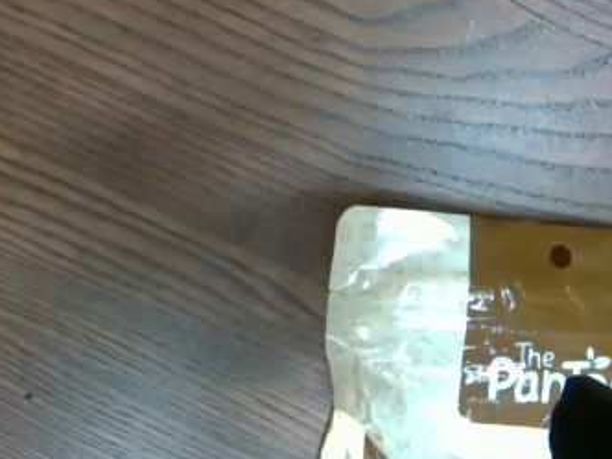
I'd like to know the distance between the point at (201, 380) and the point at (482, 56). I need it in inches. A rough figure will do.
7
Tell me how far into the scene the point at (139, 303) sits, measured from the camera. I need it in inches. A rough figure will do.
10
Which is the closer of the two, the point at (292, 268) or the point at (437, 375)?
point at (437, 375)
